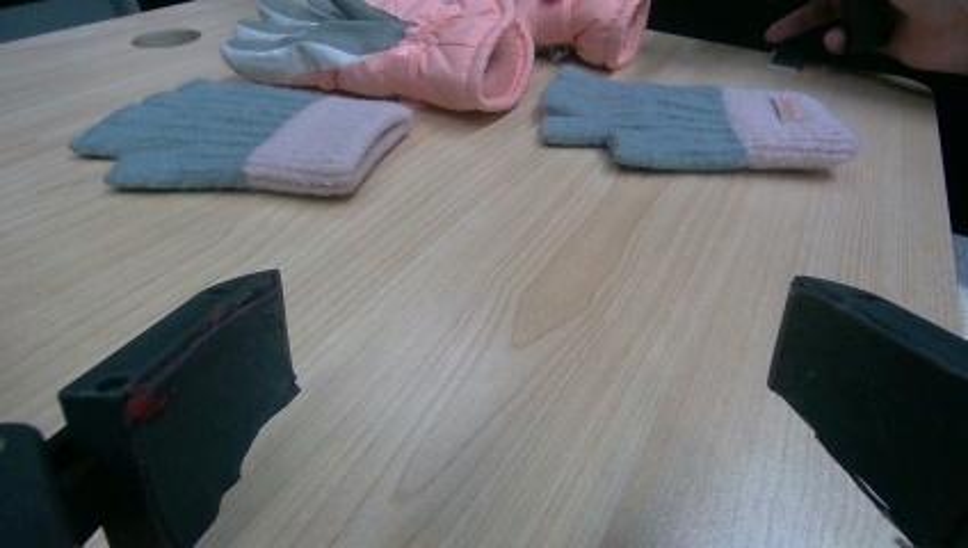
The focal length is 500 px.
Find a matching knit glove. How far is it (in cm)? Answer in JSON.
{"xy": [439, 51], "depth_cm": 26.1}
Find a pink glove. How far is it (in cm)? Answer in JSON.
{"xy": [592, 26], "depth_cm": 31.8}
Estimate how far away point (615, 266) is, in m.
0.192
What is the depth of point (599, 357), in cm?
15.8
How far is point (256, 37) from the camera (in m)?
0.320
